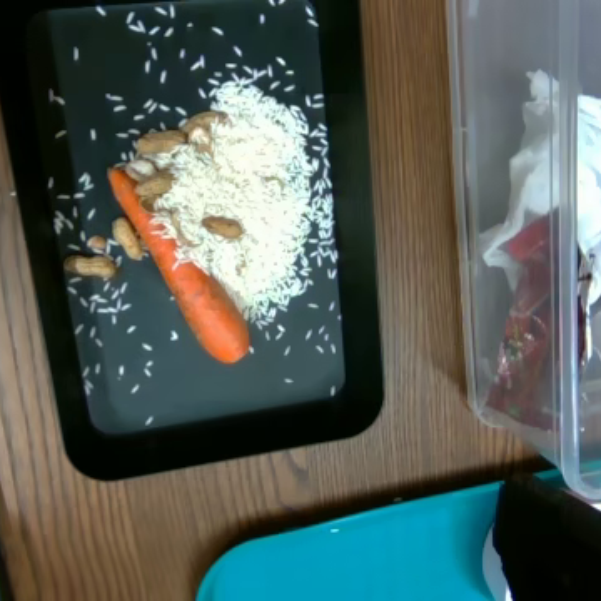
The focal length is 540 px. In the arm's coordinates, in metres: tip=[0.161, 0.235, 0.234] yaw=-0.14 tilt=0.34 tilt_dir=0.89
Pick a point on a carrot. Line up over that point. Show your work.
Carrot: pixel (181, 269)
Where the gripper would land: (167, 294)
Error right in the picture ≈ 0.007 m
Error up in the picture ≈ 0.017 m
Picture right, in the arm's axes = (cos(yaw), sin(yaw)) = (cos(-0.14), sin(-0.14)) = (0.990, -0.140)
Picture up, in the arm's axes = (-sin(yaw), cos(yaw)) = (0.140, 0.990)
Move = error right × picture right + error up × picture up = 0.007 × (0.990, -0.140) + 0.017 × (0.140, 0.990) = (0.009, 0.016) m
Goal = tip + move = (0.161, 0.235) + (0.009, 0.016) = (0.170, 0.251) m
Length of the move = √(0.009² + 0.016²) = 0.018 m
Already lined up (within 0.02 m)? 0.018 < 0.02, so yes
